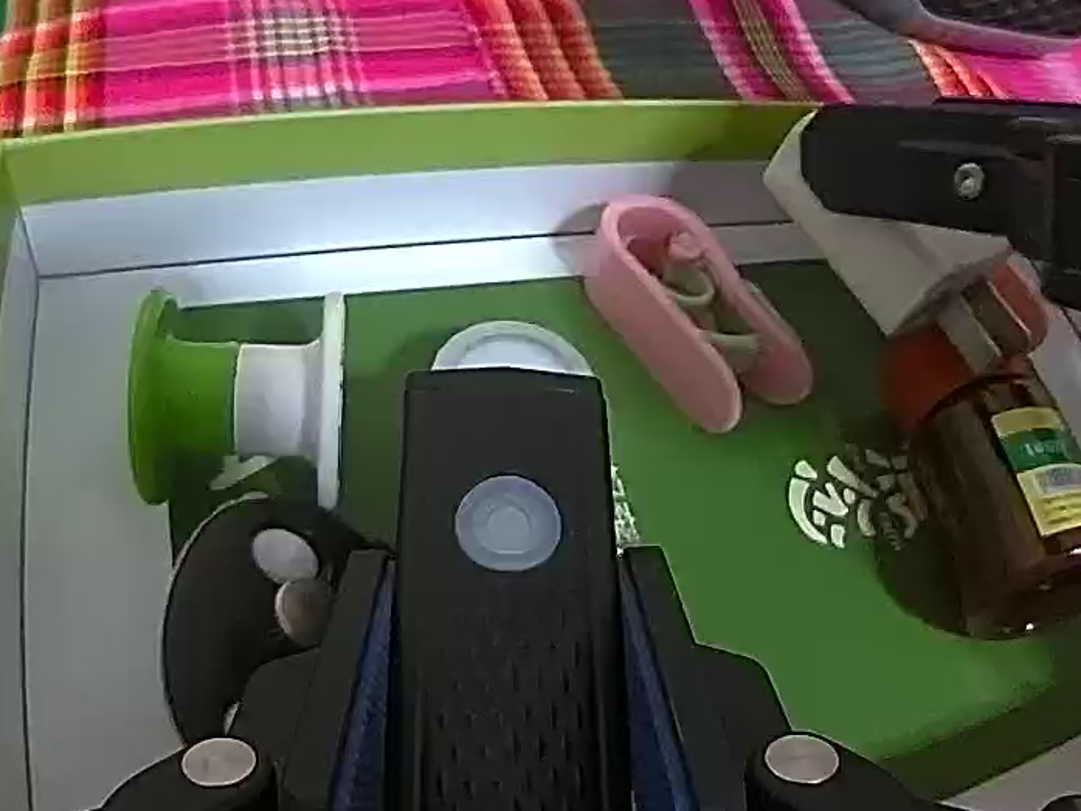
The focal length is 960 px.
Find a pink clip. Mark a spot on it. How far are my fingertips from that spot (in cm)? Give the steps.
Where the fingertips would meet: pixel (494, 579), depth ≈ 13.1 cm
Pink clip: pixel (656, 275), depth ≈ 18.5 cm
Ahead = object depth − fingertip depth = 18.5 − 13.1 = 5.4 cm
Right of the fingertips ≈ 3.2 cm
Down from the fingertips ≈ -4.6 cm
Straight-line distance = √(ahead² + right² + down²) = √(5.4² + 3.2² + (-4.6)²) = 7.8 cm
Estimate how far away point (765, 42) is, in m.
0.267
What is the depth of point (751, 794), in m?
0.074
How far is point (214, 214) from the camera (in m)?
0.170
